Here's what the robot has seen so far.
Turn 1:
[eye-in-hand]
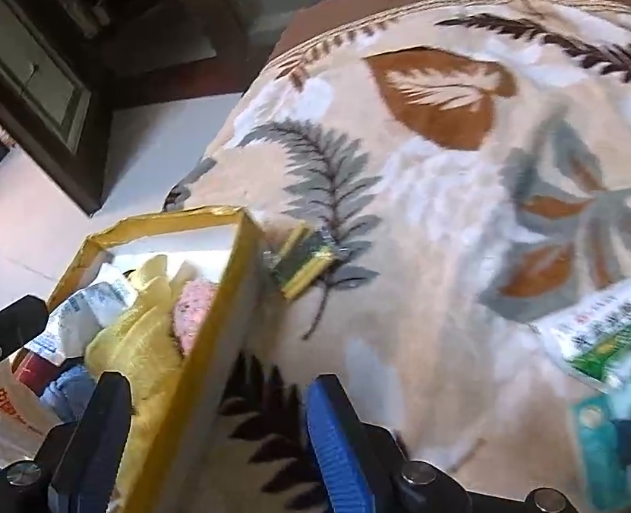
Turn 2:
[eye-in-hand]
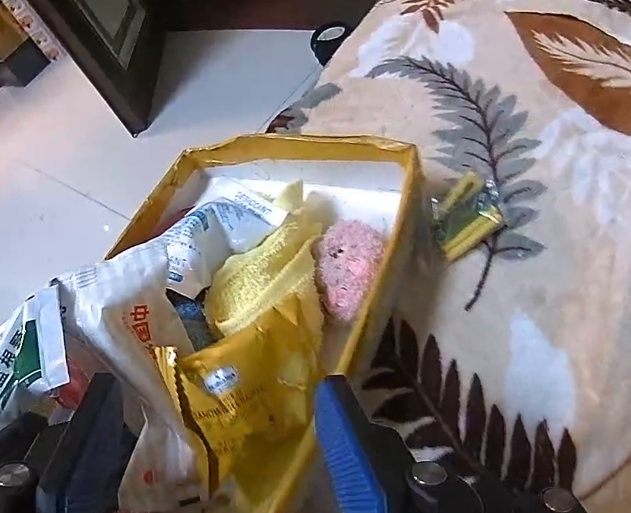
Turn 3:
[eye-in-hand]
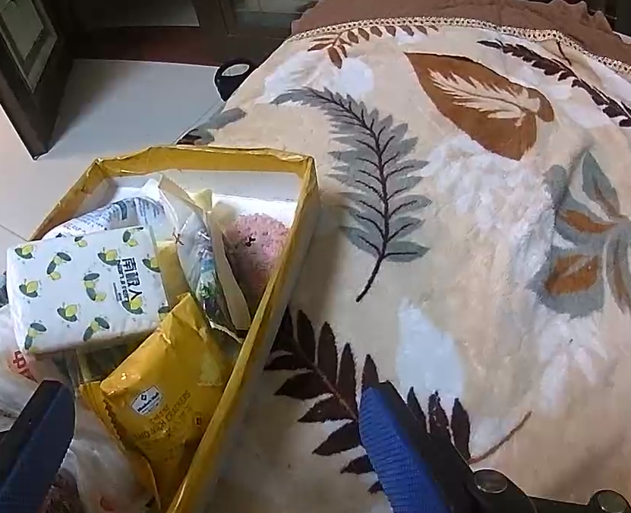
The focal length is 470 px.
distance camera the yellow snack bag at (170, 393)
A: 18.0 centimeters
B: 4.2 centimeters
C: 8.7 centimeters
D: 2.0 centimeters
A
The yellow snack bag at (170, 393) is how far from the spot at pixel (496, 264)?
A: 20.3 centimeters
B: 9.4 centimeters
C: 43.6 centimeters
A
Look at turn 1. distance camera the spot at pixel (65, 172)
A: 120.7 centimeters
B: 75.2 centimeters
A
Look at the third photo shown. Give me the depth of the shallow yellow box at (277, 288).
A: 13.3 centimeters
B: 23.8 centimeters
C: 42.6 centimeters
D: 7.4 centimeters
B
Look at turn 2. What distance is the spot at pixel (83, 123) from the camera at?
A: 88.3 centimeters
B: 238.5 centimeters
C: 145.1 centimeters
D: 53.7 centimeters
C
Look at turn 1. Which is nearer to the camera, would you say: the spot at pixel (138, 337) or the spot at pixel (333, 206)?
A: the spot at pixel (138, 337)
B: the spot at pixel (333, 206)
A
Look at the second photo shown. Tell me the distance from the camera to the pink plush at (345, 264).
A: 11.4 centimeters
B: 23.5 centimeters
B
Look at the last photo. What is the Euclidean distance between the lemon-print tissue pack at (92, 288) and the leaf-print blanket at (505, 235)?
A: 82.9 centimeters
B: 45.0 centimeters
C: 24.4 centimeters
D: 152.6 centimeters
C
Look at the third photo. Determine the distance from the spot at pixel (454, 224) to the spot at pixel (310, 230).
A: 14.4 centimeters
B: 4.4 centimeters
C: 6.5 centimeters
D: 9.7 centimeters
D
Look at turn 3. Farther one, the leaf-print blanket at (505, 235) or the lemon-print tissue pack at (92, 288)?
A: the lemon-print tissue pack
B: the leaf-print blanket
B
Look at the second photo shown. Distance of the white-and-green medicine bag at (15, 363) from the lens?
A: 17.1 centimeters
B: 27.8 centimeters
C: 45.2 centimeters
A
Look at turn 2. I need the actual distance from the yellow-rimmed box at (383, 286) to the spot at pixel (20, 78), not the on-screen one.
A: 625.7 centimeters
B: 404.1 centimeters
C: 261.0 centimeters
C
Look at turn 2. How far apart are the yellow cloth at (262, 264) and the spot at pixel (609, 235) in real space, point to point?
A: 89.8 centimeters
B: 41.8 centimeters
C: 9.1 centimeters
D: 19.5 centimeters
D
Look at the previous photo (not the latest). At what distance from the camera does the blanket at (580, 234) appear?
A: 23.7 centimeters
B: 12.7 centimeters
A
